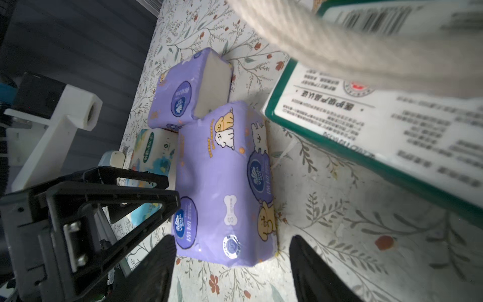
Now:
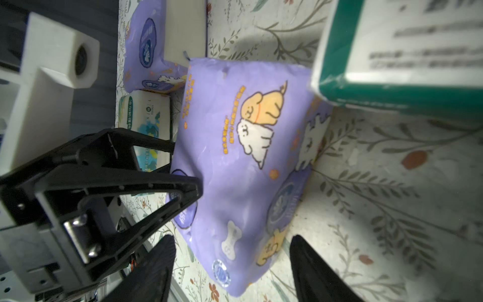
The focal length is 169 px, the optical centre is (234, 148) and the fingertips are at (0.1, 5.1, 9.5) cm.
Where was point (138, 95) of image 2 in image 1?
[159, 132]
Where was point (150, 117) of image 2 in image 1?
[166, 153]
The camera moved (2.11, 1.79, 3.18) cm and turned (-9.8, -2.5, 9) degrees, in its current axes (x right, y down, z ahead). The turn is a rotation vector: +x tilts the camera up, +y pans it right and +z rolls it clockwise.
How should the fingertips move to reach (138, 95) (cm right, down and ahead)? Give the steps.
Match in image 1: (159, 132)
Lens distortion: small
Without the rotation = (159, 132) rotated by (9.8, 2.5, -9) degrees = (162, 114)
Parallax in x = 162 - 138 = 24 px
Pixels from centre = 162 - 234 = -72 px
Depth = (focal length * move right - pixels from centre * move ahead) / parallax = (169 * 2.11 - (-72) * 3.18) / 24 = (356.59 - (-228.96)) / 24 = 585.55 / 24 = 24.4 cm
Right of the camera: about -13.8 cm
Down from the camera: about -7.1 cm
From the fingertips = (right, down, depth) - fingertips = (-13.8, -7.1, 24.4) - (0.1, 5.1, 9.5) = (-13.9, -12.2, 14.9) cm
Between the fingers? no
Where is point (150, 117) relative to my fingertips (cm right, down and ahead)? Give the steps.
Match in image 1: (166, 153)
Lens distortion: small
Without the rotation = (166, 153) rotated by (9.8, 2.5, -9) degrees = (173, 134)
Parallax in x = 173 - 150 = 23 px
Pixels from centre = 173 - 234 = -61 px
Depth = (focal length * move right - pixels from centre * move ahead) / parallax = (169 * 2.11 - (-61) * 3.18) / 23 = (356.59 - (-193.98)) / 23 = 550.57 / 23 = 23.9 cm
Right of the camera: about -11.8 cm
Down from the camera: about -4.0 cm
From the fingertips = (right, down, depth) - fingertips = (-11.8, -4.0, 23.9) - (0.1, 5.1, 9.5) = (-11.9, -9.1, 14.4) cm
Between the fingers? no
